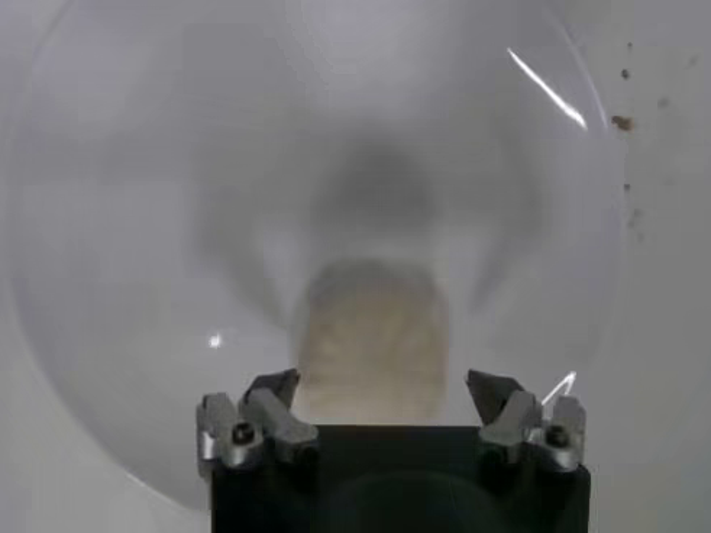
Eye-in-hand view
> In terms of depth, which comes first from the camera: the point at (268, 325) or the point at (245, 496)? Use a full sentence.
Of the point at (245, 496) and the point at (268, 325), the one nearer the lens is the point at (245, 496).
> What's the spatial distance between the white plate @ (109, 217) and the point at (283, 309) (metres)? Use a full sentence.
The distance separating the white plate @ (109, 217) and the point at (283, 309) is roughly 0.098 m.
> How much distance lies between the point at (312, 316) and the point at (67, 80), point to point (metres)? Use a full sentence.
The vector from the point at (312, 316) to the point at (67, 80) has a length of 0.163 m.
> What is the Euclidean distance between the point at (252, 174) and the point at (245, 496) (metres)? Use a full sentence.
The 3D distance between the point at (252, 174) and the point at (245, 496) comes to 0.166 m.
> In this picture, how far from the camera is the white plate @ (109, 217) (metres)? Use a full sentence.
The distance from the camera to the white plate @ (109, 217) is 0.236 m.
